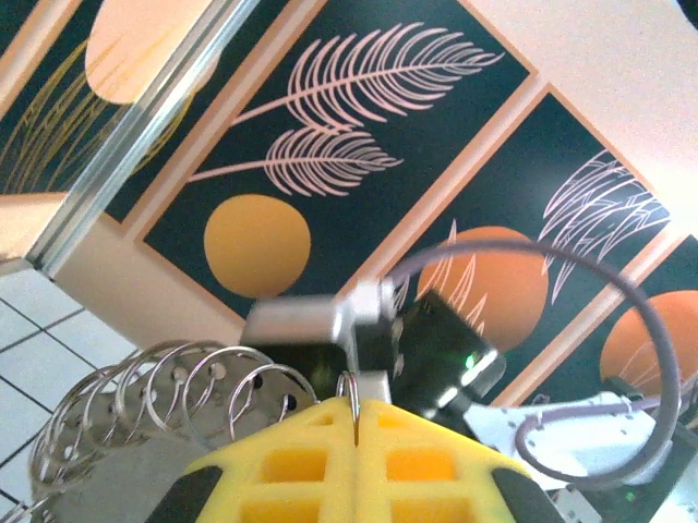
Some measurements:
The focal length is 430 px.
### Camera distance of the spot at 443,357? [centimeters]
The camera is 24.7 cm from the spot at 443,357.

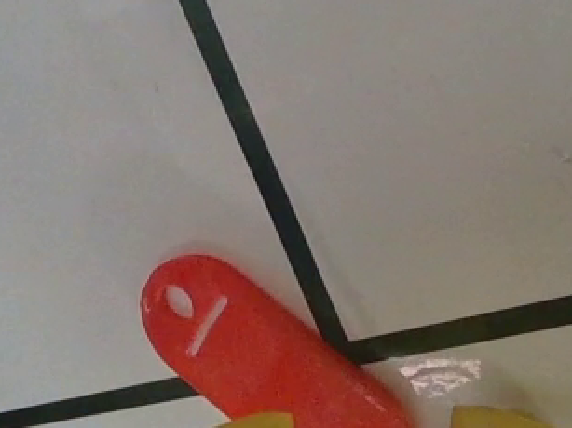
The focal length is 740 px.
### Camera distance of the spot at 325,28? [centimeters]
The camera is 9.2 cm from the spot at 325,28.

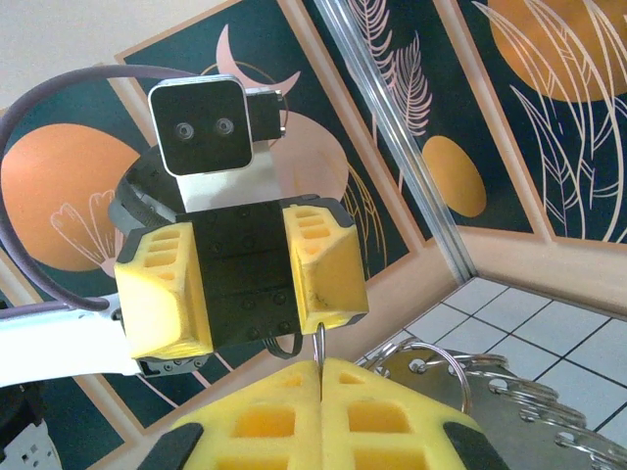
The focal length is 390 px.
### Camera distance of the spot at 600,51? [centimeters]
The camera is 40.0 cm from the spot at 600,51.

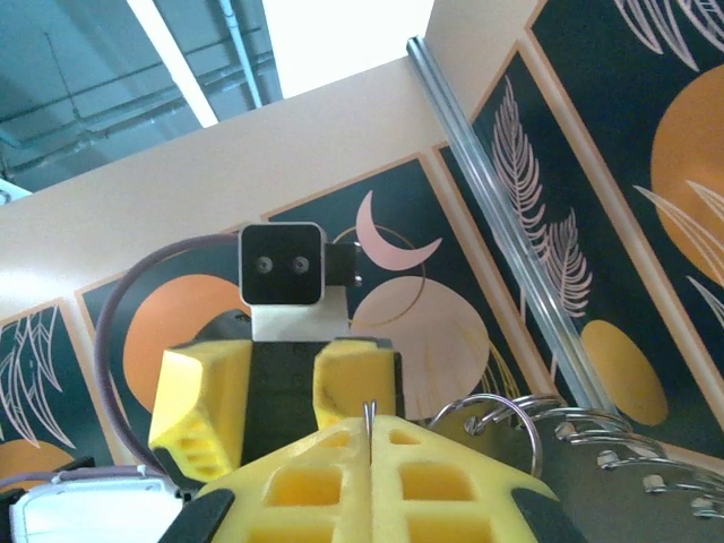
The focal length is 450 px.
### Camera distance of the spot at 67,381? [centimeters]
The camera is 75.4 cm from the spot at 67,381.

